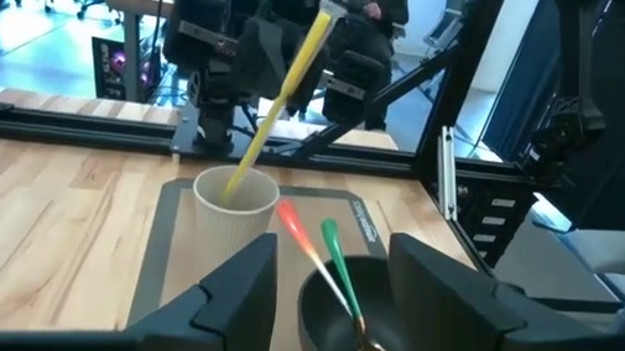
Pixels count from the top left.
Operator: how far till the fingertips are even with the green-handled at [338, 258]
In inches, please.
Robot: Around 9.2 inches
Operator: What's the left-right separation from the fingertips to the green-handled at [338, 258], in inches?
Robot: Right by 1.0 inches
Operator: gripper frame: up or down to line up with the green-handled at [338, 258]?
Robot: Down
